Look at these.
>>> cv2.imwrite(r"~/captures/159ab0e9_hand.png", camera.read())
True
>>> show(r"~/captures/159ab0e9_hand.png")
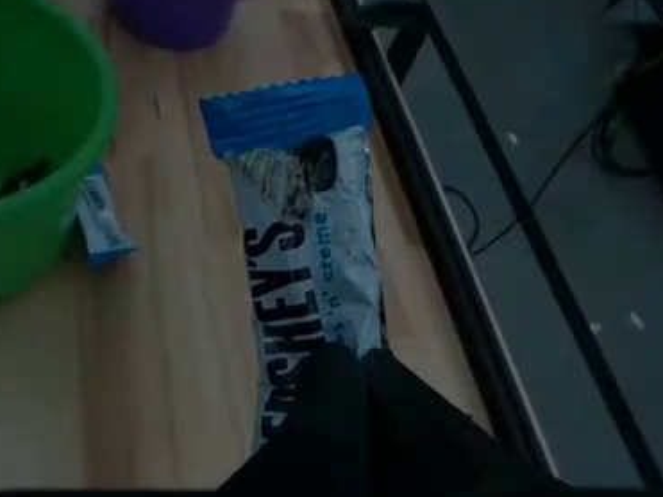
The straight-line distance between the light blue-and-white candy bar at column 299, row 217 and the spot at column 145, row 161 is 36 centimeters.
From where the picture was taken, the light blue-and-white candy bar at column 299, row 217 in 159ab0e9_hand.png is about 11 centimeters away.
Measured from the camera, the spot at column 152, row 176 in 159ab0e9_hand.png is 44 centimeters away.
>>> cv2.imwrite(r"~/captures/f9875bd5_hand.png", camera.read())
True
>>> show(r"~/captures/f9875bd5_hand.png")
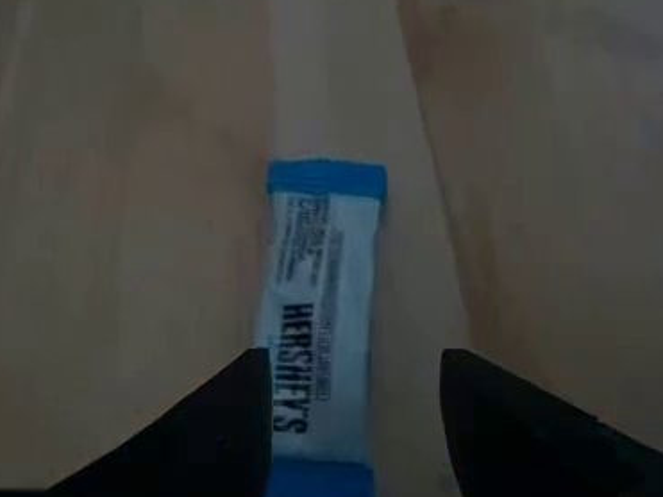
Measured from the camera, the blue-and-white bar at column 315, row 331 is 14 centimeters away.
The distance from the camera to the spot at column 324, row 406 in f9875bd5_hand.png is 13 centimeters.
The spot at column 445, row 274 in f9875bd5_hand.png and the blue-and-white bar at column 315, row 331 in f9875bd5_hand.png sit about 4 centimeters from each other.
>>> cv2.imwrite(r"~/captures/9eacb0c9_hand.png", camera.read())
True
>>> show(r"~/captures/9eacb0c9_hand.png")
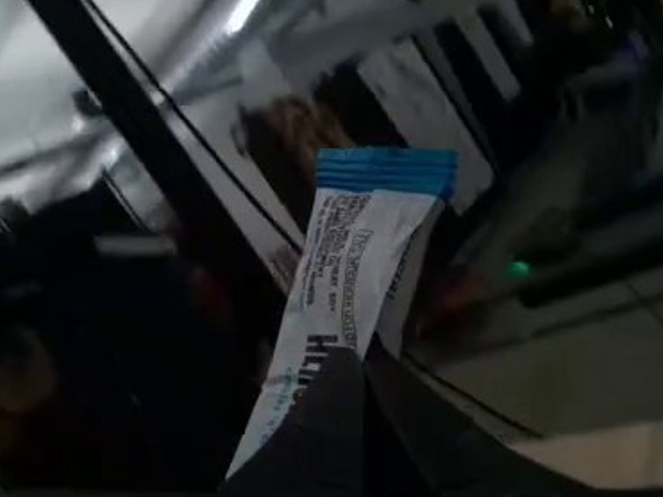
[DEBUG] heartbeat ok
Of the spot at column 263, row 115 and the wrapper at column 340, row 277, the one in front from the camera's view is the wrapper at column 340, row 277.
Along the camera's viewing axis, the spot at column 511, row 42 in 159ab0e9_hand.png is 246 centimeters out.
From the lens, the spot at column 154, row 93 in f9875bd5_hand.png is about 19 centimeters away.
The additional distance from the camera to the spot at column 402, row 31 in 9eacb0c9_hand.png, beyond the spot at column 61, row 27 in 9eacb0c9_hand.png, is 455 centimeters.
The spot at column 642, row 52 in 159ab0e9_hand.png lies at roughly 249 centimeters from the camera.
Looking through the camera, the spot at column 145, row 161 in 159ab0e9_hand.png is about 44 centimeters away.
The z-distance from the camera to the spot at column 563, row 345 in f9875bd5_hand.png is 15 centimeters.
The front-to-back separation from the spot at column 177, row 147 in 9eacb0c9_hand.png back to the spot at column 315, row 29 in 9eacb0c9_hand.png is 434 centimeters.
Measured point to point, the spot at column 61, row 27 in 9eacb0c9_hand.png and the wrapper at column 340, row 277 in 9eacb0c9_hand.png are 48 centimeters apart.
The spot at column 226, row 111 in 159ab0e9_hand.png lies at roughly 12 centimeters from the camera.
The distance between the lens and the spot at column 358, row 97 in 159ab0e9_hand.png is 12 centimeters.
